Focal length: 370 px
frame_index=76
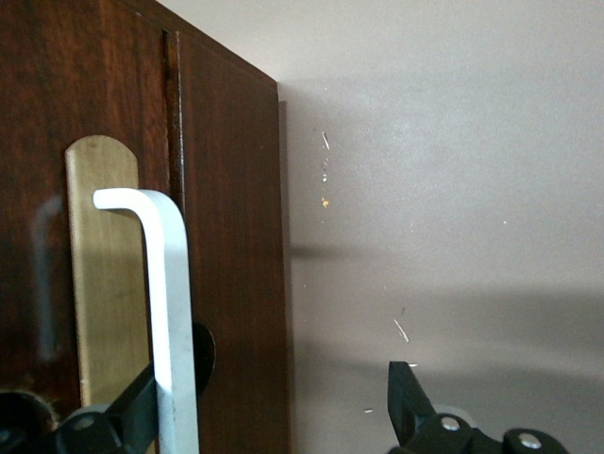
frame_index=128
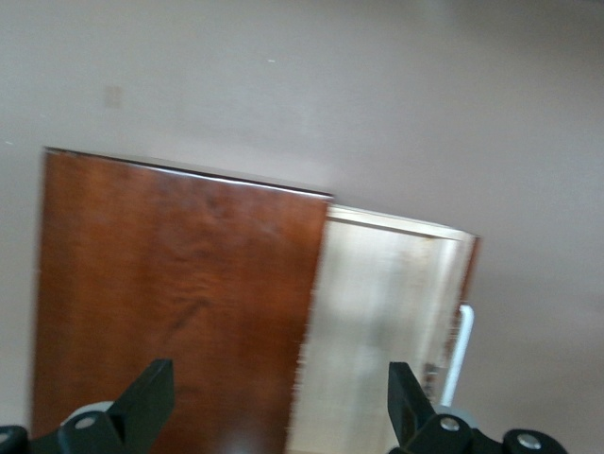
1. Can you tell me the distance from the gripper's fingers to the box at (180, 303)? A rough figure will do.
203 mm
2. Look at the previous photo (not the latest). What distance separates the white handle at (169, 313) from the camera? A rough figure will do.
128 mm
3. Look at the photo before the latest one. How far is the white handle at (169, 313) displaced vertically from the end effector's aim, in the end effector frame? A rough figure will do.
Up by 36 mm
